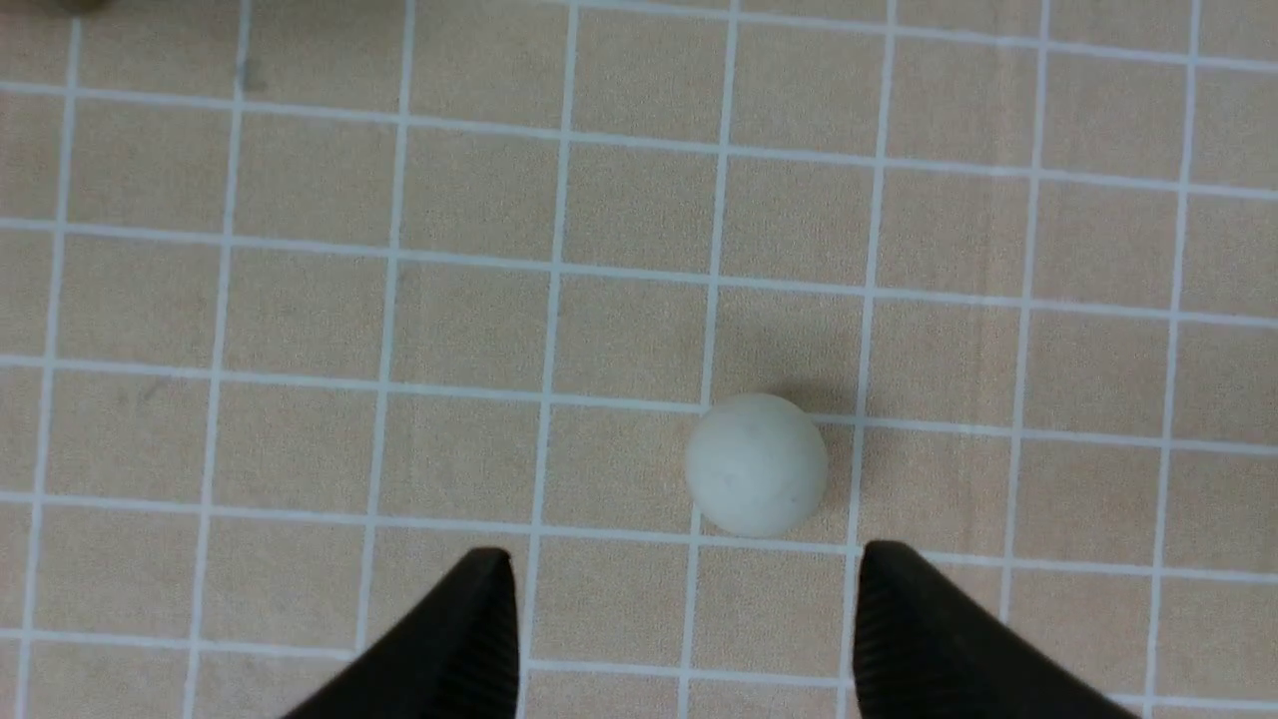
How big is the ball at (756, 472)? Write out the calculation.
Real size ≈ 3.9 cm
Opposite edges: (756, 393), (756, 536)
Apparent size = 536 − 393 = 143 px
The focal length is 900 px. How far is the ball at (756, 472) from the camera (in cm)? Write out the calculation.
Depth = focal length × real size / apparent size = 900 × 3.9 / 143 = 24.5 cm
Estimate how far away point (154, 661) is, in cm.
26.8
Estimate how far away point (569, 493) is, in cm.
27.6
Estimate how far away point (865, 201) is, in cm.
28.3
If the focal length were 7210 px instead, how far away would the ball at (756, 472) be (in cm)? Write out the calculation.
Depth = focal length × real size / apparent size = 7210 × 3.9 / 143 = 196.6 cm
